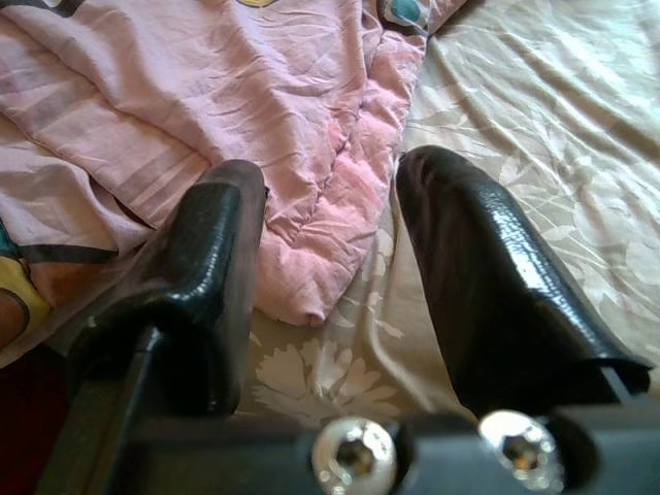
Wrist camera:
1. How far is it from the spot at pixel column 348, row 381 over to the spot at pixel column 261, row 83 (inches)?
~8.7 inches
2. How much farther into the scene does the spot at pixel column 203, row 36 lie than the spot at pixel column 348, row 381 (inches)?
~1.8 inches
3. Which one's nearer, the spot at pixel column 33, row 67 or the spot at pixel column 624, row 108?
The spot at pixel column 33, row 67
4. distance camera the spot at pixel column 149, row 88
I need it in inches.
~10.8 inches
5. Distance of the spot at pixel column 203, row 156 from the lens (inches)?
~10.7 inches
6. camera to the spot at pixel column 261, row 83 distance pls
I need it in inches.
~12.0 inches
7. What's the spatial distance between the spot at pixel column 203, row 156 and the spot at pixel column 149, row 88 (inches)?
~2.3 inches
